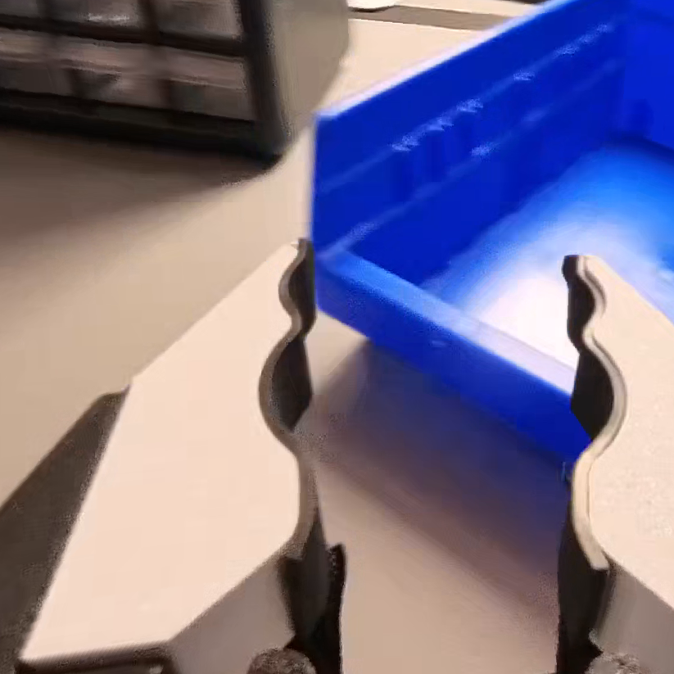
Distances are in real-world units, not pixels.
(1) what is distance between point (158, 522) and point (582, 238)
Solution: The actual distance between point (158, 522) and point (582, 238) is close to 0.304 metres.
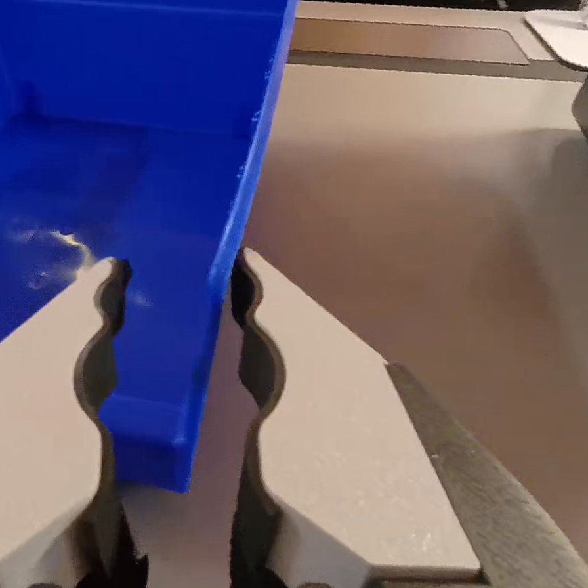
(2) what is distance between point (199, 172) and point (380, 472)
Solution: The actual distance between point (199, 172) and point (380, 472) is close to 0.288 metres.
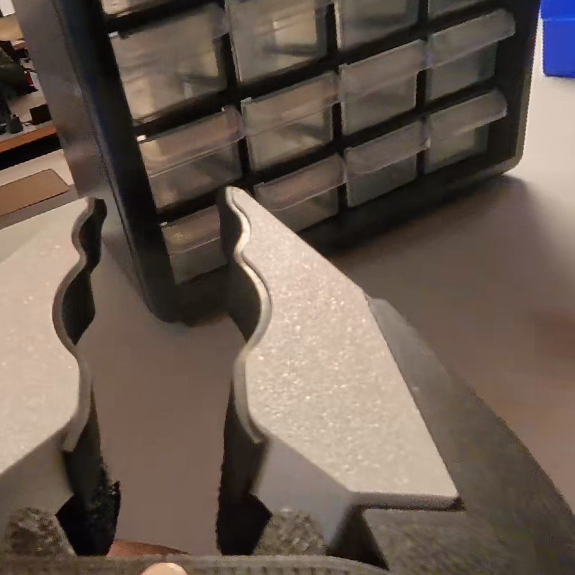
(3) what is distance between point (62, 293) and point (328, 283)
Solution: The actual distance between point (62, 293) and point (328, 283) is close to 0.051 metres.
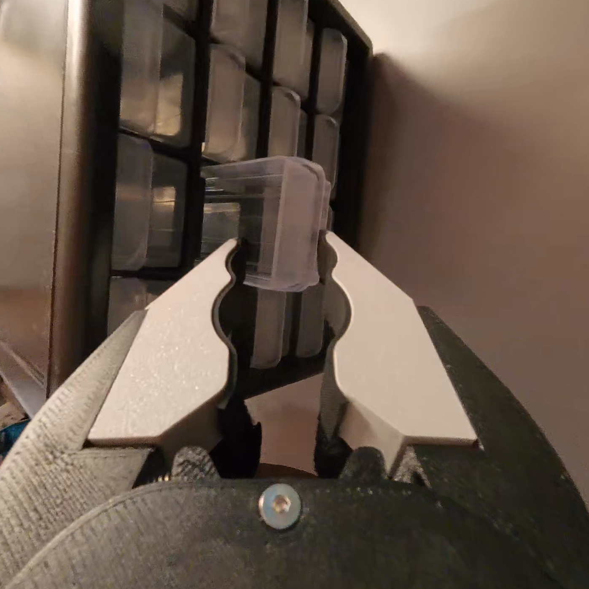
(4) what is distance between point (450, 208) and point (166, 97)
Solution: The actual distance between point (450, 208) and point (166, 97) is close to 0.194 metres.
